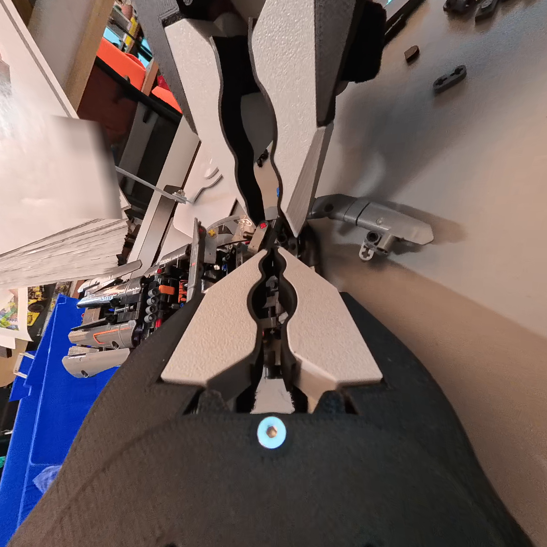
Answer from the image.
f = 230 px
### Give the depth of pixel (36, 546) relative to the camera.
1.5 in.

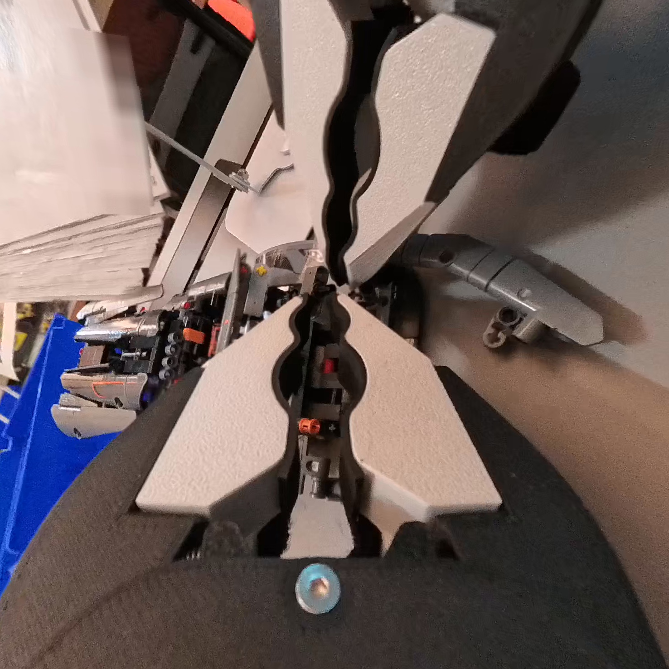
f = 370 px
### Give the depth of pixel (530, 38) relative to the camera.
3.0 in.

